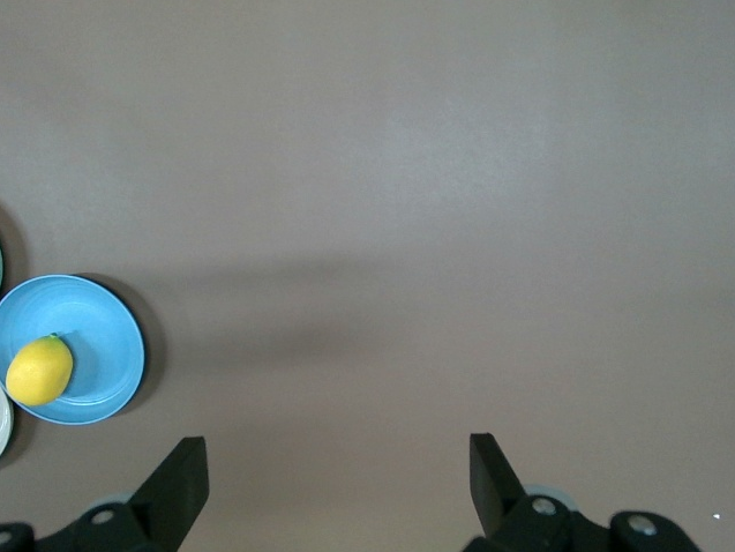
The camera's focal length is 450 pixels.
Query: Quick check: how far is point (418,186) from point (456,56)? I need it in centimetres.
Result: about 15.6 centimetres
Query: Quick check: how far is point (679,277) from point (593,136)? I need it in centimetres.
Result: about 20.5 centimetres
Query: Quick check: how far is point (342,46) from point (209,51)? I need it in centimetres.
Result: about 15.7 centimetres
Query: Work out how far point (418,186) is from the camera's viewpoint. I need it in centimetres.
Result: about 53.9 centimetres
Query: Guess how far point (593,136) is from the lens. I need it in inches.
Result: about 20.7 inches
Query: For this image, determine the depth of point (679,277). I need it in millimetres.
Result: about 545 millimetres
